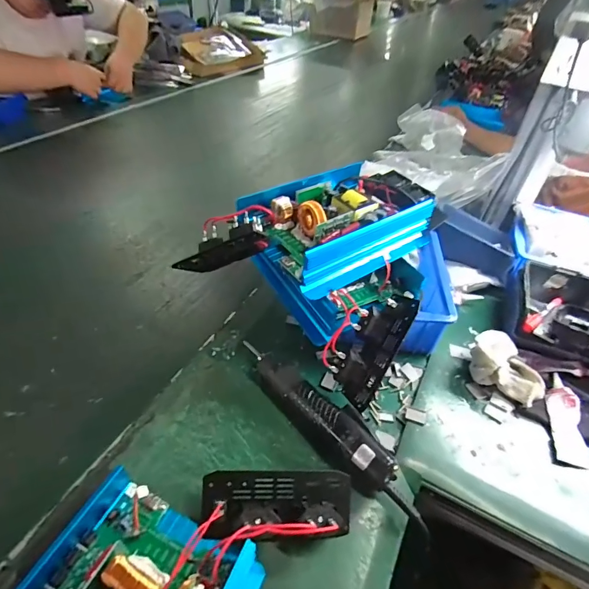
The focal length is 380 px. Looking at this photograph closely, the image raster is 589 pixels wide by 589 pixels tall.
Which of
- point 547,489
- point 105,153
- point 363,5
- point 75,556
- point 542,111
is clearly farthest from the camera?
point 363,5

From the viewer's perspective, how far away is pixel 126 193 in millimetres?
1389

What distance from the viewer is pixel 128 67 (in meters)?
1.201

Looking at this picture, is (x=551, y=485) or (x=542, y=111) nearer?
(x=551, y=485)

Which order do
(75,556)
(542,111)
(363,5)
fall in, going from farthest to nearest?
(363,5)
(542,111)
(75,556)

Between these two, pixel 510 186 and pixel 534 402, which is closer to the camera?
pixel 534 402

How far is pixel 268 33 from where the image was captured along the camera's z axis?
2324 mm

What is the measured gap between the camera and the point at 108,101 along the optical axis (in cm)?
119.8

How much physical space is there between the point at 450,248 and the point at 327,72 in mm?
2107

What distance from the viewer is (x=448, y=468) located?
1.428 feet

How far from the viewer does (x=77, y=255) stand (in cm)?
133.5

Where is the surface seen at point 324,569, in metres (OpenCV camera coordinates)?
(0.027, 0.251, 0.348)

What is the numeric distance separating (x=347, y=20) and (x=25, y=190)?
1846 mm

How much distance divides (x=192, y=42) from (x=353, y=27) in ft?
3.442

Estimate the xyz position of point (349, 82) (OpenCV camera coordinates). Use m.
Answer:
(0.346, -1.324, 2.389)

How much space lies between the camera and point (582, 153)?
22.49 inches

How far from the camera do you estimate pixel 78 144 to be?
1.204m

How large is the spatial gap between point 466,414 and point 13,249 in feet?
4.255

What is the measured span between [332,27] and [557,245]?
6.618ft

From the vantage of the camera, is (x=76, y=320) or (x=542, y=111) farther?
(x=76, y=320)

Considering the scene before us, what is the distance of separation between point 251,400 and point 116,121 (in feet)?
3.869

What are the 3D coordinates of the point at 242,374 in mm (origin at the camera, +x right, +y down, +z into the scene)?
(-67, 104, 495)

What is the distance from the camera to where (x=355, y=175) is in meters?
0.576
